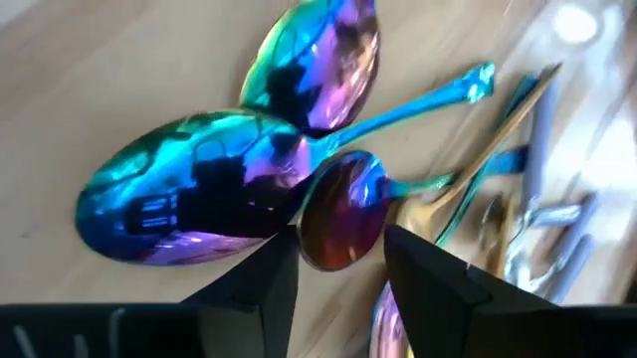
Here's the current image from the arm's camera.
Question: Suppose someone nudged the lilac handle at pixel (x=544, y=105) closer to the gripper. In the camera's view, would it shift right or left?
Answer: Left

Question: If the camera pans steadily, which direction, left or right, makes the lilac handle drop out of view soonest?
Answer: Left

